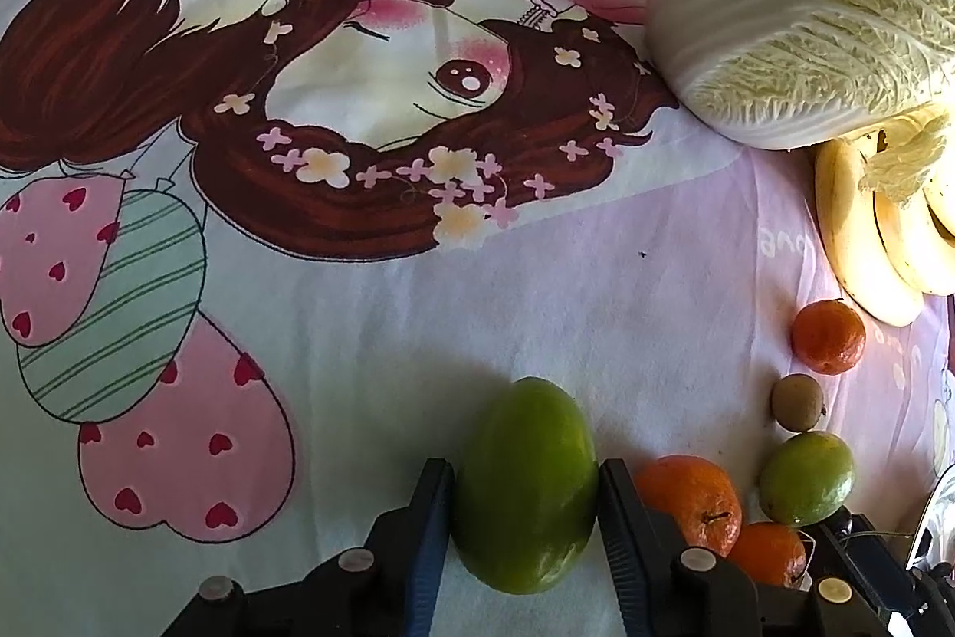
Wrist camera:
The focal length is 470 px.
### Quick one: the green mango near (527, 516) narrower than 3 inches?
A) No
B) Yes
B

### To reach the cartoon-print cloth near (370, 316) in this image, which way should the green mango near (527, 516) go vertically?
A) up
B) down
A

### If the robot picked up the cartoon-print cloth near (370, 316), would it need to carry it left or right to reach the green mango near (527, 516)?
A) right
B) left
A

